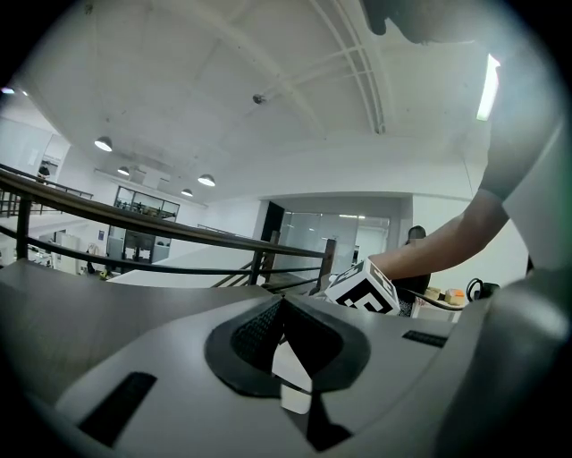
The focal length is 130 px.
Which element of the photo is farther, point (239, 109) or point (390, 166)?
point (239, 109)

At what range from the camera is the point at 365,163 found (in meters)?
2.10

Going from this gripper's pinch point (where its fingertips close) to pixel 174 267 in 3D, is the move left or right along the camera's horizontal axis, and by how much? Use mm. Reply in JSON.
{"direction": "left", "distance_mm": 616}

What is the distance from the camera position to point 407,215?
7.669 feet

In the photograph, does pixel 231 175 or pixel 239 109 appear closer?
pixel 239 109

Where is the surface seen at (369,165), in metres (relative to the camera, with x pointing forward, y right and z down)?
(2.045, 1.545, -1.151)

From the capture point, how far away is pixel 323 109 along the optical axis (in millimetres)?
2020

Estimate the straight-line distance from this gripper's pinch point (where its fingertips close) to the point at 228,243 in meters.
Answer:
0.82

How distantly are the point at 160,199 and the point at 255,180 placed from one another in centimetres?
498.3

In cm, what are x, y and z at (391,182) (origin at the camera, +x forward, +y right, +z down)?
(178.2, 174.5, -76.5)

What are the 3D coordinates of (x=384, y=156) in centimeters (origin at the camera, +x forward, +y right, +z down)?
(187.8, 178.4, -127.2)

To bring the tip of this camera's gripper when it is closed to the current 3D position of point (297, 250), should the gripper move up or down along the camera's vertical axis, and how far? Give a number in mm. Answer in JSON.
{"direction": "down", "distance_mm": 183}

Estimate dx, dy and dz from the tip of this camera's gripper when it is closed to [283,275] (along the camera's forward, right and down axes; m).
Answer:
(4.262, 0.007, 1.515)

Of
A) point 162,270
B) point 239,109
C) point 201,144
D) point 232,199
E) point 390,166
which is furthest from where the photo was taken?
point 232,199

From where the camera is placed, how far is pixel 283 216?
16.883 ft

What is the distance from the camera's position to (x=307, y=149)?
296.8 centimetres

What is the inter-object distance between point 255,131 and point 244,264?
3240 mm

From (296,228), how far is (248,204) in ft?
6.52

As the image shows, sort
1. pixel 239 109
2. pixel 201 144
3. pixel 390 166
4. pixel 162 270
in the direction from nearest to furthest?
pixel 162 270 < pixel 390 166 < pixel 239 109 < pixel 201 144

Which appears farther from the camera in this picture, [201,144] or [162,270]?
[201,144]

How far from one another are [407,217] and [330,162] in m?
2.08

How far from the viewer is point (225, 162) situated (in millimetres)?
4446

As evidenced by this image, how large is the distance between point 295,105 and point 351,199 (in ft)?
7.81

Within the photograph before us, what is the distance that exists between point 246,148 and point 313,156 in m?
2.15

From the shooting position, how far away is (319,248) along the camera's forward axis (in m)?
4.42

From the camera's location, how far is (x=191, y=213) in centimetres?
586.3

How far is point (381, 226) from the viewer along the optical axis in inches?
150.32
